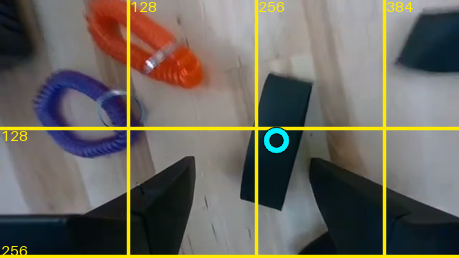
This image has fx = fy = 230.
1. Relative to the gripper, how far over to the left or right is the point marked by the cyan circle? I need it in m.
Best guess: 0.009 m right.
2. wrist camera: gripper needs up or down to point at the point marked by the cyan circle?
Direction: up.
